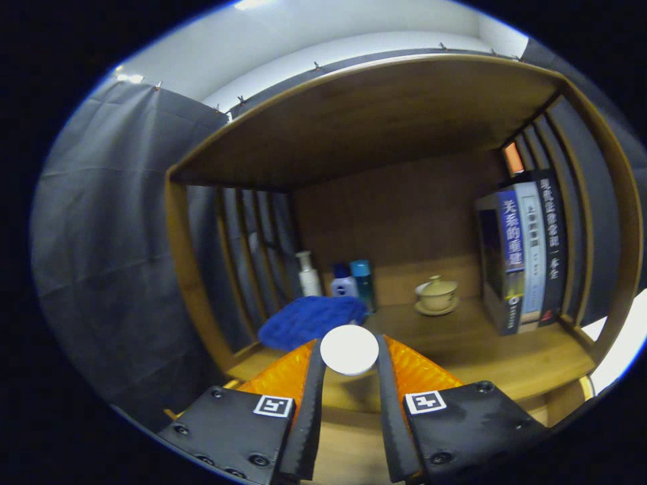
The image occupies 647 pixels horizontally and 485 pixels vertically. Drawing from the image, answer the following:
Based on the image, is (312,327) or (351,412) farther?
(312,327)

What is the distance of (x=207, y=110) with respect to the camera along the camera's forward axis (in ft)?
3.700

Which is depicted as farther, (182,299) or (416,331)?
(182,299)

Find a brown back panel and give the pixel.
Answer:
(397, 209)

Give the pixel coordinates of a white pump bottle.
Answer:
(309, 275)

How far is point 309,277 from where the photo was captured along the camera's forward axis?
0.595 m

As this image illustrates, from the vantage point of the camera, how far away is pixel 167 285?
70.8 centimetres

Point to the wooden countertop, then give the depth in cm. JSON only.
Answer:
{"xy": [504, 367], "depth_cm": 19.5}

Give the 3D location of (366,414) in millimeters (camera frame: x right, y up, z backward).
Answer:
(48, -268, -206)

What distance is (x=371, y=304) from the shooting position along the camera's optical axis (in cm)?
54.6

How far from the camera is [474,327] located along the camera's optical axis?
335 millimetres

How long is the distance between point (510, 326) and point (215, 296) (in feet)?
3.502

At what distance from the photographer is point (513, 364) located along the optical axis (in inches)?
7.49

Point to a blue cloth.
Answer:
(311, 319)

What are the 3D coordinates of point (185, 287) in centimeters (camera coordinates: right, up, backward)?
(-23.2, -8.2, -30.7)

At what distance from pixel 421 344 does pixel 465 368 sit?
117 millimetres

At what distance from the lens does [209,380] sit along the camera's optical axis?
2.292ft

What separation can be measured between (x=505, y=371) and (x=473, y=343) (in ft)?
0.336

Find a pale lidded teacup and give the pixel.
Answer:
[437, 293]

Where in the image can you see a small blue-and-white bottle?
[343,282]

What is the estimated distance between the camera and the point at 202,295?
0.334 metres

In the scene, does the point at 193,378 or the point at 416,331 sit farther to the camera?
the point at 193,378

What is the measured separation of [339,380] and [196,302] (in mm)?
283
